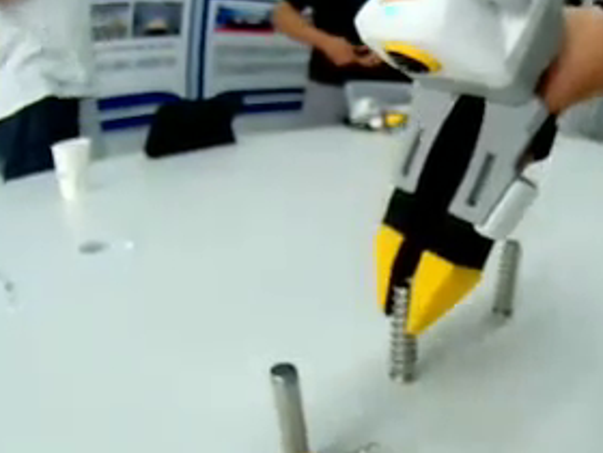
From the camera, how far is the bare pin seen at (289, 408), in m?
0.176
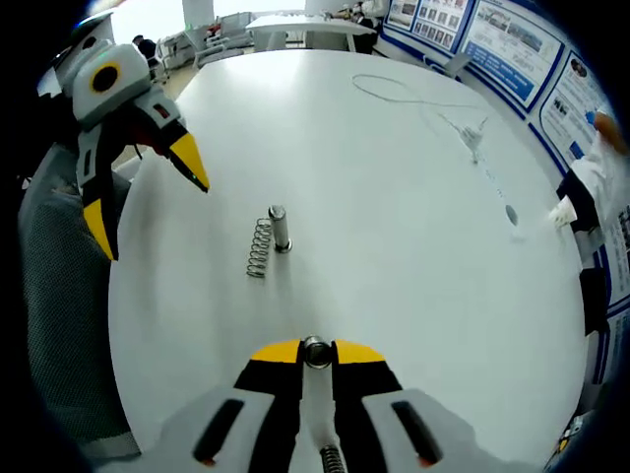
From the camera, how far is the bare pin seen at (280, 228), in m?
0.143
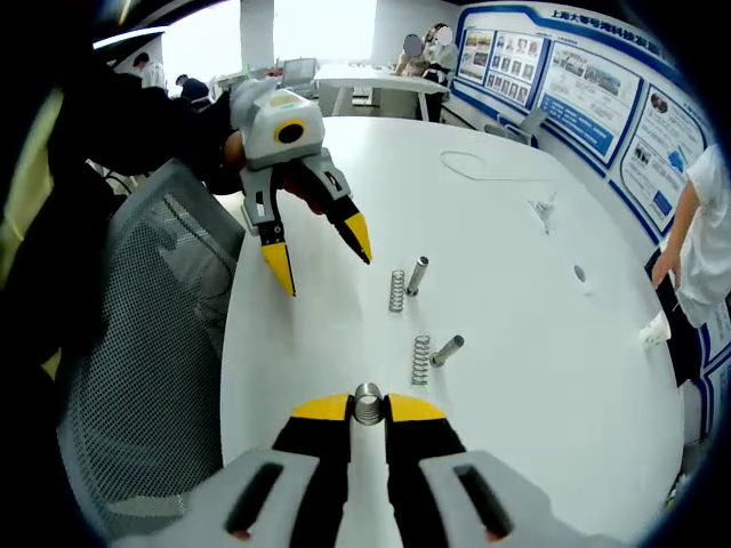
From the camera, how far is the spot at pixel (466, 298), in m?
0.292
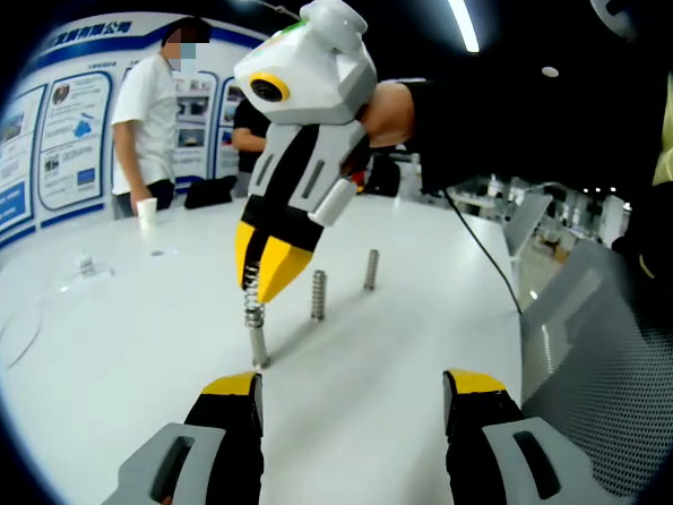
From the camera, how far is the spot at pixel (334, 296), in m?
0.322
